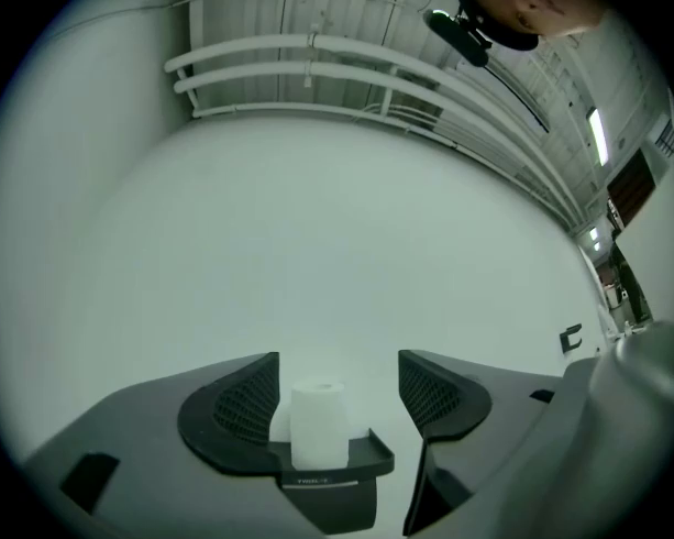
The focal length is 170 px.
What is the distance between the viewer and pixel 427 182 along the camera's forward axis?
61.2cm

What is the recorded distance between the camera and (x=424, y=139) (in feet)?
3.09

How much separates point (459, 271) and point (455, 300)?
0.10 m

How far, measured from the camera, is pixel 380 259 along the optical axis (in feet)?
1.20

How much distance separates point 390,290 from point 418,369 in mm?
276

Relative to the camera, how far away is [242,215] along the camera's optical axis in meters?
0.37

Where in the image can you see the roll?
(317, 424)

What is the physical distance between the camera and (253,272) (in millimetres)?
305

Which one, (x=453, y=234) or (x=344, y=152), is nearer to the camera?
(x=453, y=234)

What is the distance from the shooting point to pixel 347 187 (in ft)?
1.59

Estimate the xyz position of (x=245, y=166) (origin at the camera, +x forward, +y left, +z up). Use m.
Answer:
(0.482, 0.315, 0.358)

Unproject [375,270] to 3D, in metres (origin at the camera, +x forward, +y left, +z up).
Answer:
(0.349, -0.082, -0.001)

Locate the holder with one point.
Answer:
(368, 458)

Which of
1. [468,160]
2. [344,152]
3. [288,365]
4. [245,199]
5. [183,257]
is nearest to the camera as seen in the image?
[288,365]

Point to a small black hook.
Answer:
(572, 339)

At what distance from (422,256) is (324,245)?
0.24 m

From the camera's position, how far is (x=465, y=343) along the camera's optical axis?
29.4 cm

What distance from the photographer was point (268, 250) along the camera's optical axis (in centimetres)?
33.4

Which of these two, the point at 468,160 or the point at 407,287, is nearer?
the point at 407,287

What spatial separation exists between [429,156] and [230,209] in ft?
3.47
